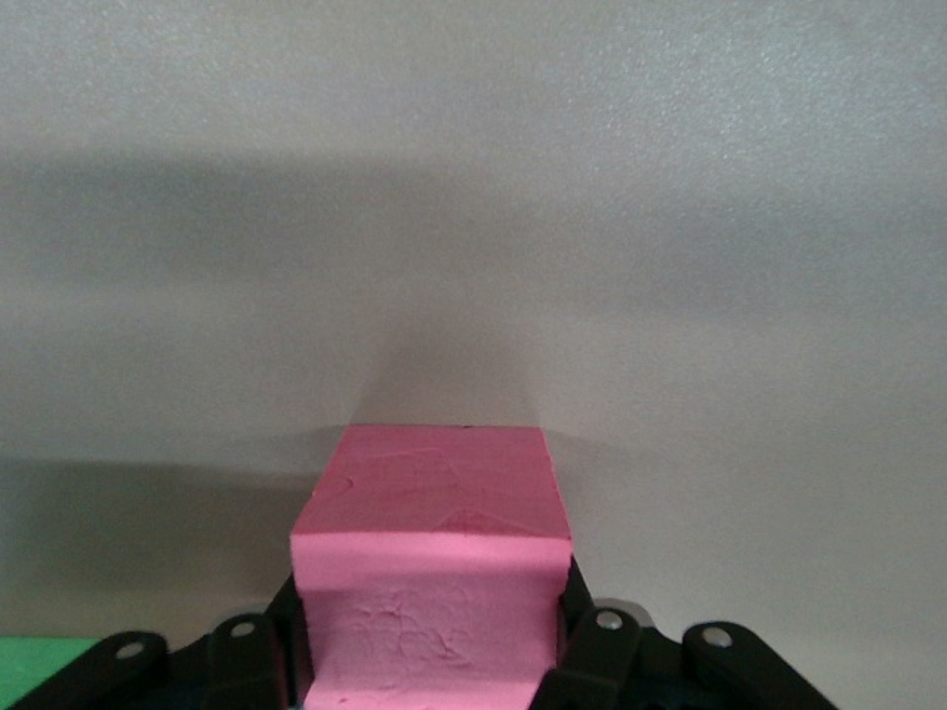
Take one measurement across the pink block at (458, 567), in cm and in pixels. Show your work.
Real span ≈ 5.6 cm
Endpoints: (293, 567), (567, 567)
Span in the image = 567 − 293 = 274 px
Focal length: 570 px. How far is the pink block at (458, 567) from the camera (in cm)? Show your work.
Depth = focal length × real span ÷ span in the image = 570 × 5.6 ÷ 274 = 11.6 cm
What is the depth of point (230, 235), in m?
0.152
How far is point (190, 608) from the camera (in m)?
0.194
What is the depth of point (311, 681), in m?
0.129
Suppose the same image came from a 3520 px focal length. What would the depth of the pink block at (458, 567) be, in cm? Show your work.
Depth = focal length × real span ÷ span in the image = 3520 × 5.6 ÷ 274 = 71.9 cm
